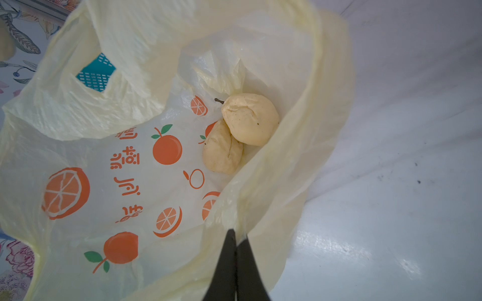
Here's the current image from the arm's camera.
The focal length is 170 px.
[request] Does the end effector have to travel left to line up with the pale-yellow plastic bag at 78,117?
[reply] Yep.
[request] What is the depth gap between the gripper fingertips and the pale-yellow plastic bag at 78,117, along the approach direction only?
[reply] 5.9 cm.
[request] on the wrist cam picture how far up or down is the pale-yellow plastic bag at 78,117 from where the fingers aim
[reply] 4.8 cm up.
